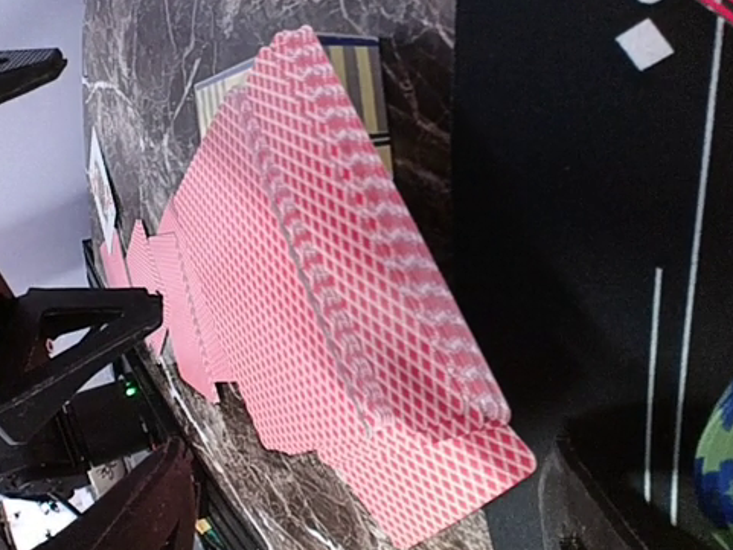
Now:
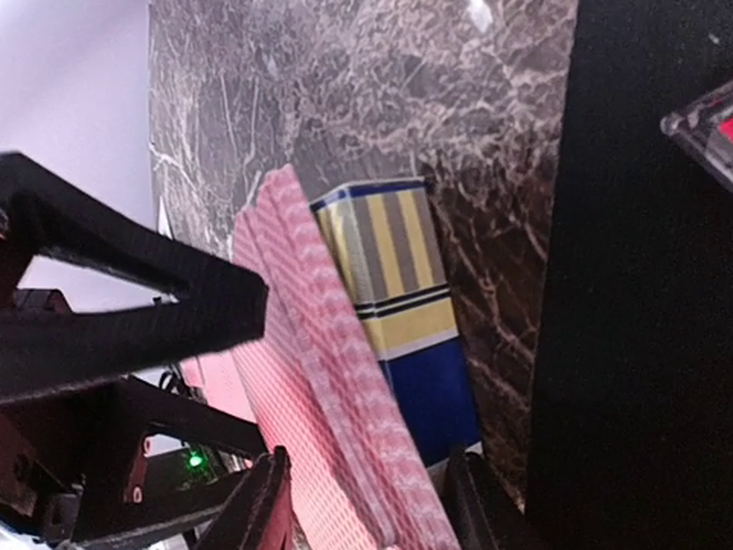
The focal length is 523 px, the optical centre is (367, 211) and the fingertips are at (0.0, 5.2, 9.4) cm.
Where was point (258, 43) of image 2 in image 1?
out of view
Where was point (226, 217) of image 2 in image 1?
[162, 117]
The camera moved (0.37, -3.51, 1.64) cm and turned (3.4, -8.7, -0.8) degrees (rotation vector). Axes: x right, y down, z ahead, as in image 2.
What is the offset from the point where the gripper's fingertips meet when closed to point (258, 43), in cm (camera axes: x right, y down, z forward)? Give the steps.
Same point in image 1: out of view, so can't triangulate
Estimated depth: about 17.8 cm
Right of the camera: about -3.9 cm
Down from the camera: about -6.0 cm
Offset = (right, down, depth) - fingertips = (-3.9, -6.0, 17.8) - (0.0, 5.2, 9.4) = (-3.9, -11.2, 8.4) cm
Between the fingers? no
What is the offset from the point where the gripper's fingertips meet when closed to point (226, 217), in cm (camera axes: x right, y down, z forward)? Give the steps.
Same point in image 1: (162, 117)
Lens distortion: too large to triangulate
Estimated depth: about 23.6 cm
Right of the camera = (x - centre x) * depth / focal length = (226 - 367) * 23.6 / 523 = -6.4 cm
Down from the camera = (y - centre y) * depth / focal length = (217 - 211) * 23.6 / 523 = 0.3 cm
Offset = (right, down, depth) - fingertips = (-6.4, 0.3, 23.6) - (0.0, 5.2, 9.4) = (-6.4, -4.9, 14.2) cm
Between the fingers? no
